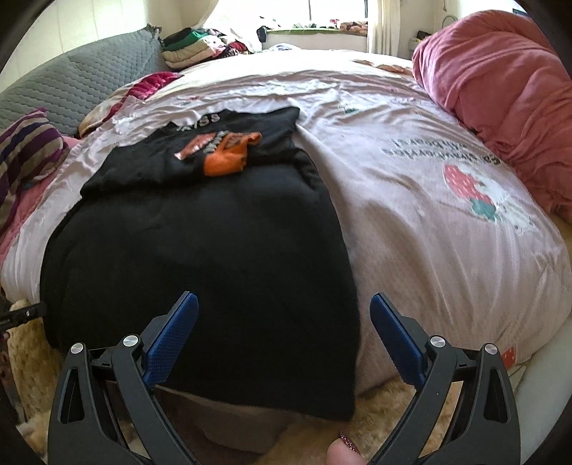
Where along the depth axis is the point at (225,359), counting from the camera in millimeters?
Answer: roughly 130 mm
distance camera the point at (233,106)
Use millimeters.
Answer: roughly 440 mm
Is the point at (133,246) at a shallower depth than the point at (316,398)?
Answer: no
Distance from the point at (133,246) to the point at (324,300) in millimeters?
Answer: roughly 185 mm
